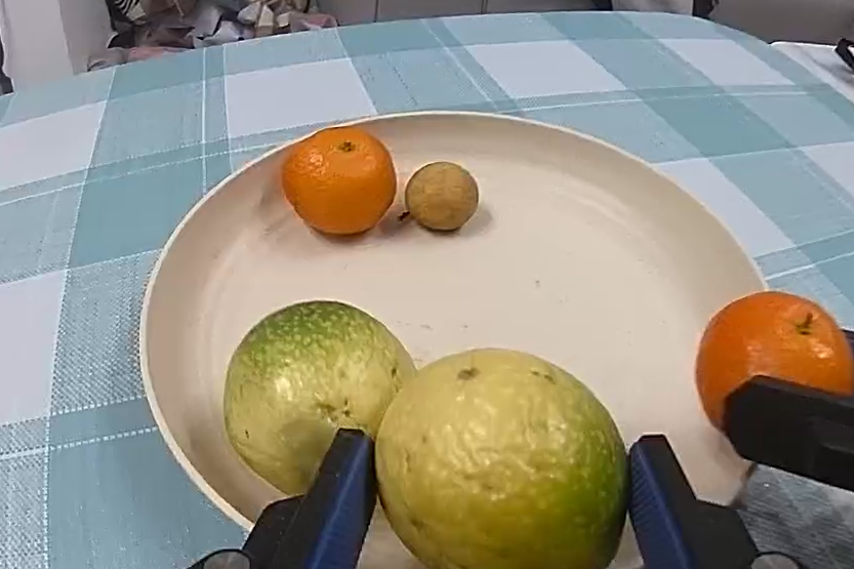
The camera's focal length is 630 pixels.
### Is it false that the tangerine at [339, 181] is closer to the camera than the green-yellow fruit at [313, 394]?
yes

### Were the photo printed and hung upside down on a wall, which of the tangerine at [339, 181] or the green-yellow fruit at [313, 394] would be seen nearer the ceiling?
the green-yellow fruit

